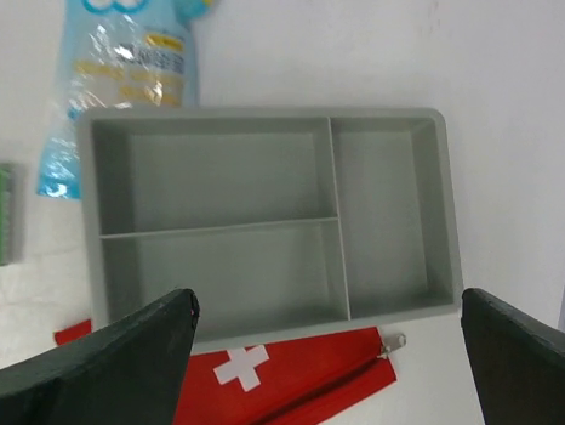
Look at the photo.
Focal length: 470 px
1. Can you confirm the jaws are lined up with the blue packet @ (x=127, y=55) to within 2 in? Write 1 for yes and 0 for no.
0
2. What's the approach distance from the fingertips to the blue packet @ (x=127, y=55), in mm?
194
